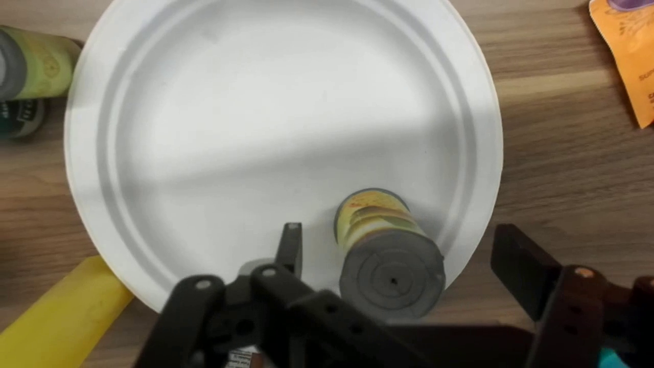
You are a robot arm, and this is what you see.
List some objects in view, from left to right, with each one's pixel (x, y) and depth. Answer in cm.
teal object: [20, 118], 17.7 cm
yellow cylindrical container: [33, 65], 15.0 cm
white paper plate: [195, 130], 19.8 cm
yellow cylindrical container: [392, 269], 15.4 cm

